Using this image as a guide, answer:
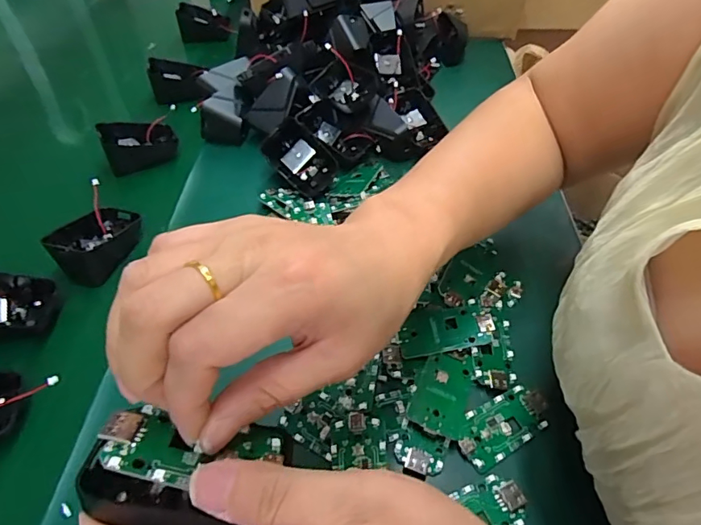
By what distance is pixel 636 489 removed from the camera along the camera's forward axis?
0.178m

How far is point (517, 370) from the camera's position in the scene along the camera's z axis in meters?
0.312

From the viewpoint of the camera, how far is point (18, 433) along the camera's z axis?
29.2 centimetres

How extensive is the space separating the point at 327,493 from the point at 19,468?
0.767 ft

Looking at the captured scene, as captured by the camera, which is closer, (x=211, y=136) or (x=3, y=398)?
(x=3, y=398)

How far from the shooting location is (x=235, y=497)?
0.151 metres

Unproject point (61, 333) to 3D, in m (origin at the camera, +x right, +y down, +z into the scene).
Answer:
(-0.205, 0.051, 0.340)

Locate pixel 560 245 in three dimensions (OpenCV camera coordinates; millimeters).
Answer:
(173, -14, 396)

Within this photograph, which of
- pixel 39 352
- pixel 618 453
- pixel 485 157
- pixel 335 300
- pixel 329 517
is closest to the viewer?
pixel 329 517

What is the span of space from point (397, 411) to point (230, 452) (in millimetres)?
140

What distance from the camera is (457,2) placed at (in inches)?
24.14

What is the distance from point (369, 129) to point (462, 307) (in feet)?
0.688

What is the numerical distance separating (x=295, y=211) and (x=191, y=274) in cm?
24.3

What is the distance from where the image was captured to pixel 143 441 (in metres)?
0.172

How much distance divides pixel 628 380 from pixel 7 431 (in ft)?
1.100

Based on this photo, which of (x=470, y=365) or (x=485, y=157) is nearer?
(x=485, y=157)

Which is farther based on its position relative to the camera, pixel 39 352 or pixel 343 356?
pixel 39 352

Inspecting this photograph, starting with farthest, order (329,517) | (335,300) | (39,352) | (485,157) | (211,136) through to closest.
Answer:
1. (211,136)
2. (39,352)
3. (485,157)
4. (335,300)
5. (329,517)

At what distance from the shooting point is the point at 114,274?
1.245 feet

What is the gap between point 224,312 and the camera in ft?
0.498

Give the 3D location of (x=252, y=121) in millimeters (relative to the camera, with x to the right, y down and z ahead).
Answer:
(-95, -137, 464)

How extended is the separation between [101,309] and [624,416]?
34.2cm

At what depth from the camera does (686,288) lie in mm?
178
